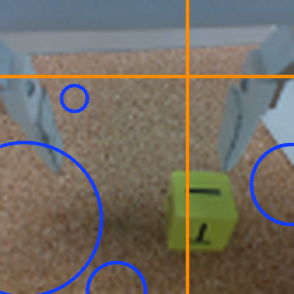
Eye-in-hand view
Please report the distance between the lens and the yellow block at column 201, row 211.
0.202 m
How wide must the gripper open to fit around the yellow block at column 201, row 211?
0.037 m
